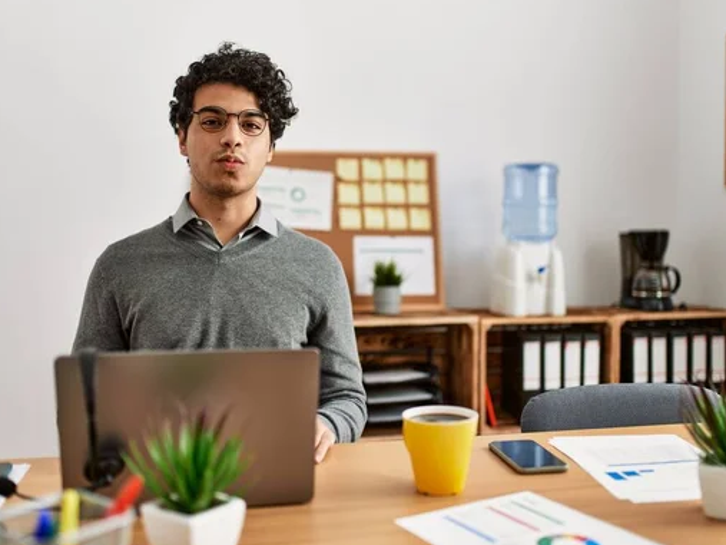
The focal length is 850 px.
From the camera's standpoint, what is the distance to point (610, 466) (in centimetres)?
130

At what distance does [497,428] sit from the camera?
9.76 feet

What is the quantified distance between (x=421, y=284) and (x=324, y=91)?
31.4 inches

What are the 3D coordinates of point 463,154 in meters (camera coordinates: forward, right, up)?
(3.23, 0.38, 0.45)

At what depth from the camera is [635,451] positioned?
1.39 meters

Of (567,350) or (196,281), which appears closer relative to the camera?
(196,281)

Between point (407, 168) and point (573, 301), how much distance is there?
0.86 meters

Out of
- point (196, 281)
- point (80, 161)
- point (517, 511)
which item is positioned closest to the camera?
point (517, 511)

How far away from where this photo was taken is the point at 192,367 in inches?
39.9

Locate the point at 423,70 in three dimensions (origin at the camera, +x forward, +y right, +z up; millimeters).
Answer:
(3180, 227, 758)

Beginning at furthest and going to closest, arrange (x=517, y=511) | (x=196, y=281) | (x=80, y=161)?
(x=80, y=161)
(x=196, y=281)
(x=517, y=511)

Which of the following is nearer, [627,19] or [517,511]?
[517,511]

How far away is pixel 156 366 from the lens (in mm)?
1004

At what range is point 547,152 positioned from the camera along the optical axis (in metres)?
3.30

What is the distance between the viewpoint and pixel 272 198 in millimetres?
3022

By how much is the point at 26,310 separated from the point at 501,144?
1.84 metres

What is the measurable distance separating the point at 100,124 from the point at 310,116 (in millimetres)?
737

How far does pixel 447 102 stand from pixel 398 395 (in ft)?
3.70

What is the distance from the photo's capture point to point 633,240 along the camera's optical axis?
3.11m

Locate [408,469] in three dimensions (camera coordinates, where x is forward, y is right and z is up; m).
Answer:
(1.28, 0.07, -0.30)

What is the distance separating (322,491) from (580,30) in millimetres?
2615

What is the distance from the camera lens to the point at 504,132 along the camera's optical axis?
10.7ft

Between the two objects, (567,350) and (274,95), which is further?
(567,350)
